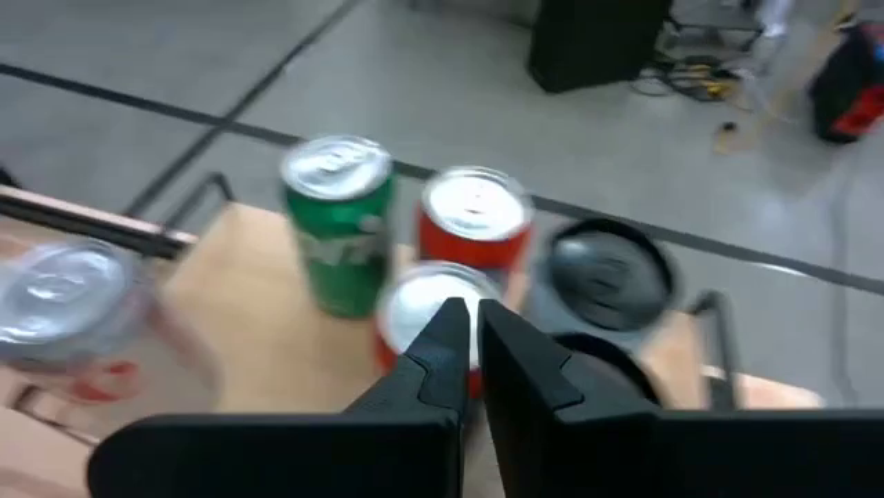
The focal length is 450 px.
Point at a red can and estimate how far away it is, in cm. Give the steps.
Pixel: (477, 208)
Edges: (421, 199), (527, 240)
Size in pixels = √((527 − 421)² + (240 − 199)²) = 114 px
Physical size ≈ 6.0 cm
Depth = focal length × physical size / size in pixels = 450 × 6.0 / 114 = 23.7 cm
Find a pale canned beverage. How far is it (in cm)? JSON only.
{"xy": [97, 340], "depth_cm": 18.8}
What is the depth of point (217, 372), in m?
0.292
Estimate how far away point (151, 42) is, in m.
2.323
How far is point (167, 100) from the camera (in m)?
2.021
